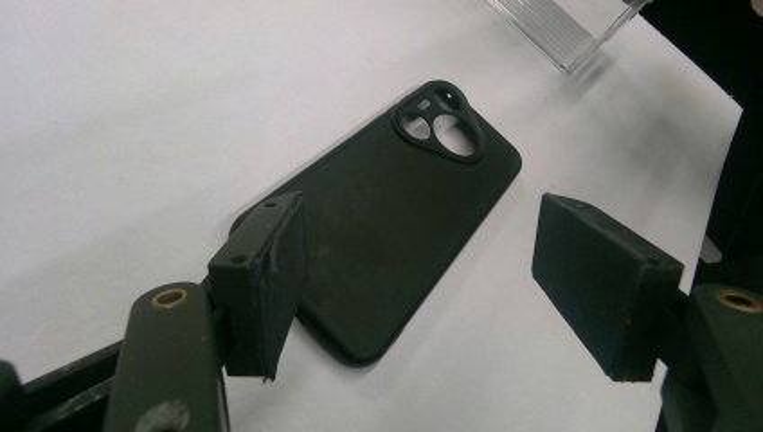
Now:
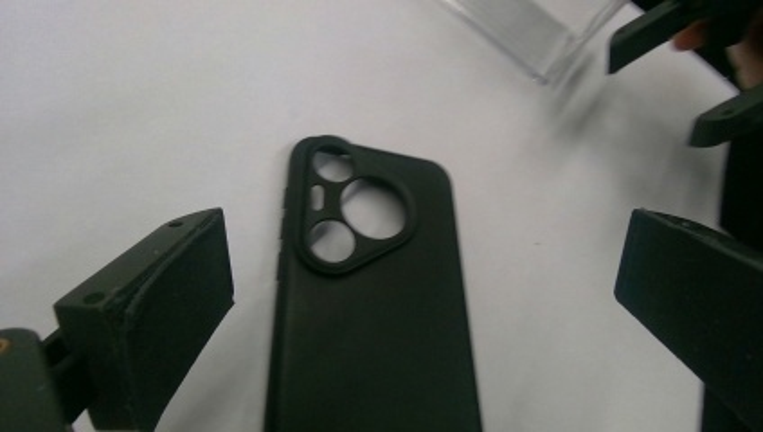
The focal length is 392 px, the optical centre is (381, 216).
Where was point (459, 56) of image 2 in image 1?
[499, 43]
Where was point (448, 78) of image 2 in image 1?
[490, 57]
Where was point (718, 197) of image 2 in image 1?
[712, 184]
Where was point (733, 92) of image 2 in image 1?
[737, 107]
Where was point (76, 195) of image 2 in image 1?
[230, 88]
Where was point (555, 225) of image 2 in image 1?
[568, 176]
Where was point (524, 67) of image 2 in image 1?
[552, 59]
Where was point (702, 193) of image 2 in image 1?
[698, 179]
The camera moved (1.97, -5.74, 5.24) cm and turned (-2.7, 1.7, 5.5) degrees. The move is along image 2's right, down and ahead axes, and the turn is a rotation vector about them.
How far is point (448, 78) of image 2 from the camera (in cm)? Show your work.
In image 1: (490, 57)
Lens distortion: small
With the camera's turn undone = (490, 57) rotated by (2.7, -1.7, -5.5) degrees = (463, 27)
Shift in y = 27 − 78 = -51 px
Pixels from centre = 27 − 216 = -189 px
Depth = (focal length × move down − pixels from centre × move ahead) / shift = (392 × (-5.74) − (-189) × 5.24) / (-51) = (-2250.08 − (-990.36)) / (-51) = -1259.72 / (-51) = 24.7 cm
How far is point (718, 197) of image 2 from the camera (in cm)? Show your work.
In image 1: (712, 184)
Lens distortion: small
With the camera's turn undone = (712, 184) rotated by (2.7, -1.7, -5.5) degrees = (689, 136)
Shift in y = 136 − 197 = -61 px
Pixels from centre = 136 − 216 = -80 px
Depth = (focal length × move down − pixels from centre × move ahead) / shift = (392 × (-5.74) − (-80) × 5.24) / (-61) = (-2250.08 − (-419.2)) / (-61) = -1830.88 / (-61) = 30.0 cm
